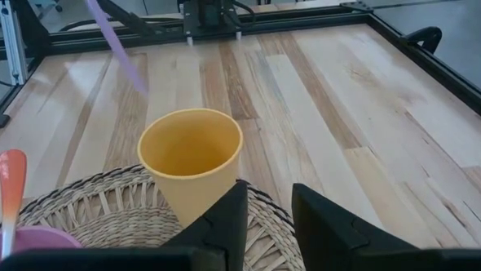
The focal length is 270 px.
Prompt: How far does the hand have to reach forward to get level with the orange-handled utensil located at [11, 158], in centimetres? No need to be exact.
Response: 9cm

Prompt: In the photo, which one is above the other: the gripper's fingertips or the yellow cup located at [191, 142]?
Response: The yellow cup located at [191, 142]

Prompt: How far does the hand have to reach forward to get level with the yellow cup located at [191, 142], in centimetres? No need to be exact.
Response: 13cm

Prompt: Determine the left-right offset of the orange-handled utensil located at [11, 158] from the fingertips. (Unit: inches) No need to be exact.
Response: Left: 7in

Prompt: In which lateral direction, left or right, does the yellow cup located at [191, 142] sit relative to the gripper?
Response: Left

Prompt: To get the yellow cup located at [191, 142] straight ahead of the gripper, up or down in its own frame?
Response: Down

